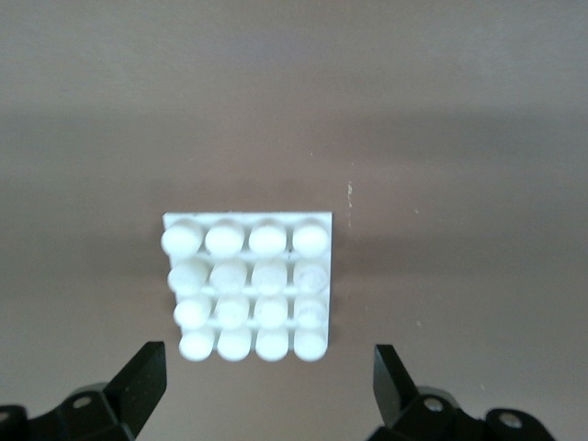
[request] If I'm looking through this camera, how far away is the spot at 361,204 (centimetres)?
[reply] 26.6 centimetres
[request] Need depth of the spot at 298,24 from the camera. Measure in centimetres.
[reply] 22.1 centimetres
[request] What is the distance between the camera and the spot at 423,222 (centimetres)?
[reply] 27.1 centimetres
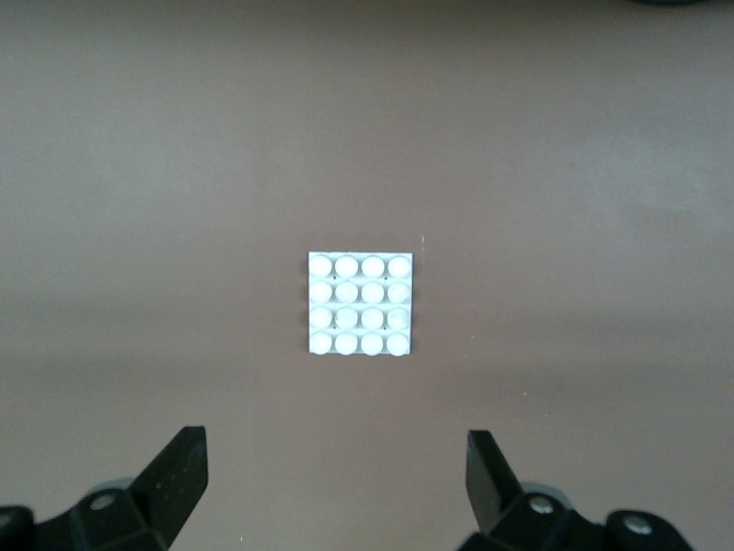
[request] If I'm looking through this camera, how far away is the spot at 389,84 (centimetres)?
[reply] 52.0 centimetres
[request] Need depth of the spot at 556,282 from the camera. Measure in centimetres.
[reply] 54.5 centimetres
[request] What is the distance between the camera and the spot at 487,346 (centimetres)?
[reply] 55.9 centimetres
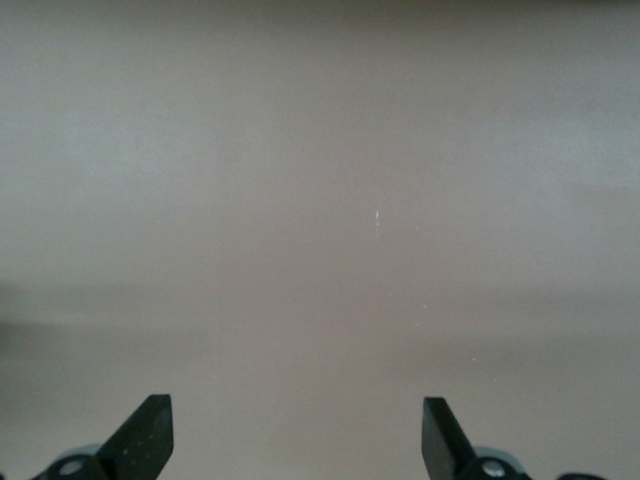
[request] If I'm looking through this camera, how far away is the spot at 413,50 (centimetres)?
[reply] 53.6 centimetres
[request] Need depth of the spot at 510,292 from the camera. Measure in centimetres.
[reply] 55.9 centimetres
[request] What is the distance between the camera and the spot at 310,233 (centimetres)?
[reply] 56.2 centimetres
